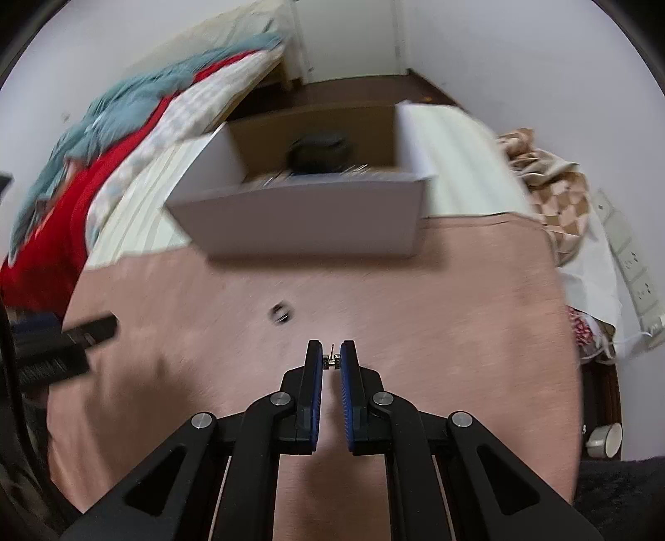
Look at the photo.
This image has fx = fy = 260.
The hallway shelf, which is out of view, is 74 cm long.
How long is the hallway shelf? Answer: 74 cm
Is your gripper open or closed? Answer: It is nearly closed, with a tiny metallic item between the fingertips.
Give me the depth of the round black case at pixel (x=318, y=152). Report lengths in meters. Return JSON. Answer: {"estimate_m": 0.191}
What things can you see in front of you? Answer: I can see a pinkish mat, a small metallic ring-like item, an open white box with a dark object inside, a striped cloth, a bed with blankets and a power strip.
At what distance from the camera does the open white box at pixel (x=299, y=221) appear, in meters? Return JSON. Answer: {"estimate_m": 0.161}
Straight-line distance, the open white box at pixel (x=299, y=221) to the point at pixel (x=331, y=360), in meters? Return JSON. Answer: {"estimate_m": 0.088}
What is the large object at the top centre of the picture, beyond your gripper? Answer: An open white box
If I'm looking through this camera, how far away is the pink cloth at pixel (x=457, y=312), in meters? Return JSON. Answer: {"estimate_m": 0.155}
